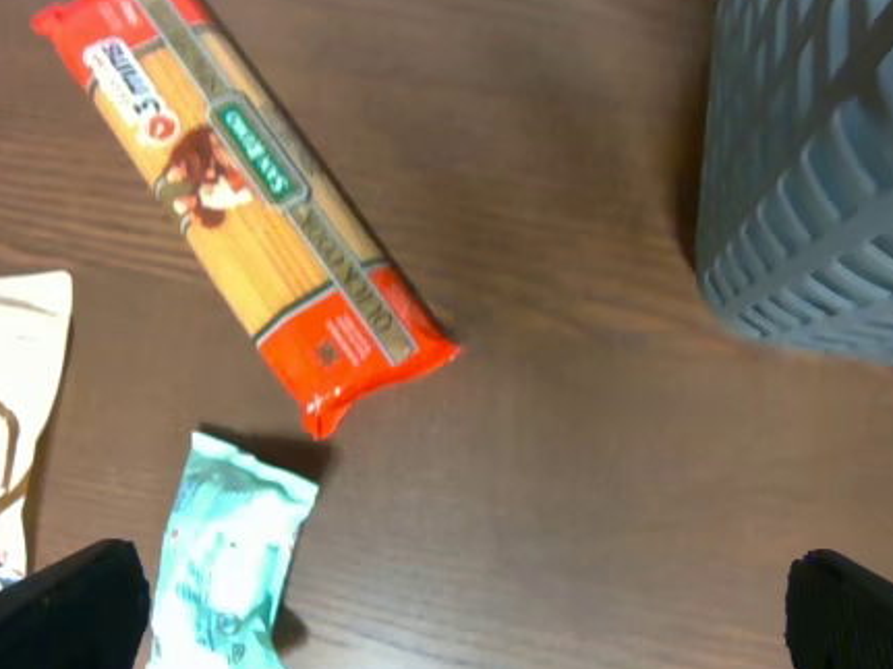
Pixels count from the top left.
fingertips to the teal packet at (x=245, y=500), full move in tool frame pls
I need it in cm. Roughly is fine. Shift 10cm to the left, 14cm down and 19cm forward.
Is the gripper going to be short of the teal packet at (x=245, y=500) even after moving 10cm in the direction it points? Yes
